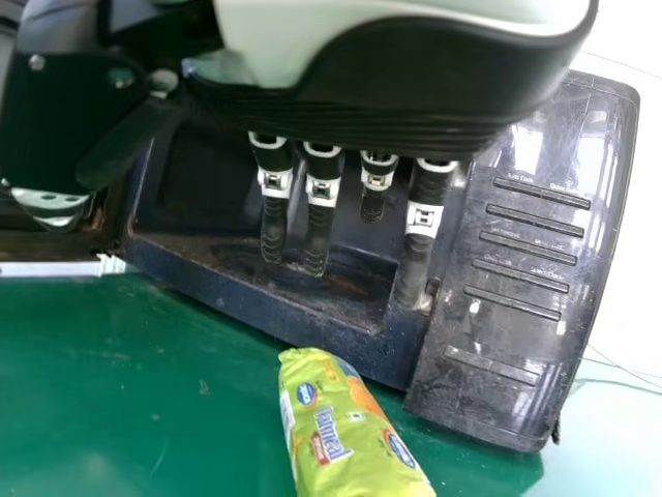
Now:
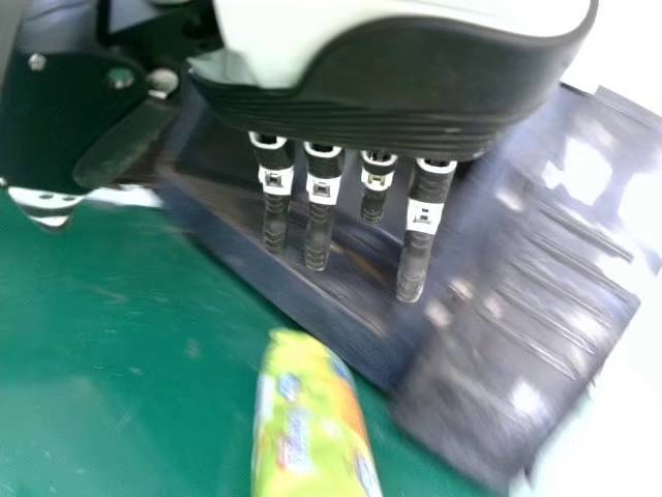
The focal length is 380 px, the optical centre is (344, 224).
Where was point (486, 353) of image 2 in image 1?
[480, 325]
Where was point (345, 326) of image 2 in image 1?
[342, 338]
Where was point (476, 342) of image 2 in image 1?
[468, 317]
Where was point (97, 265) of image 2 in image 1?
[90, 331]
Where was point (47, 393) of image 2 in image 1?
[73, 457]
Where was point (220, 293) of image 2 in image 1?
[214, 335]
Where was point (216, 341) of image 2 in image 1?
[222, 378]
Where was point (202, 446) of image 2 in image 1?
[237, 475]
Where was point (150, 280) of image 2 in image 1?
[144, 335]
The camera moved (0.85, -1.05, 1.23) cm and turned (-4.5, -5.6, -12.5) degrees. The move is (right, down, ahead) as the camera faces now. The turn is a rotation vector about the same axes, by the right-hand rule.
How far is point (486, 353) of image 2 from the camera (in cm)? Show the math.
Match in image 1: (480, 325)
Lens distortion: too large to triangulate
Depth by eye ≈ 19.6 cm
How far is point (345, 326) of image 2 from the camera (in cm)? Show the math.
Match in image 1: (342, 338)
Lens distortion: small
Corrected for the turn = (342, 338) rotated by (4.5, 5.6, 12.5) degrees = (358, 307)
Disparity in y = 307 - 326 = -19 px
Pixels from centre = 307 - 224 = 83 px
Depth = (focal length * move down - pixels from centre * move ahead) / disparity = (380 * (-1.05) - 83 * 1.23) / (-19) = (-399 - 102.09) / (-19) = -501.09 / (-19) = 26.4 cm
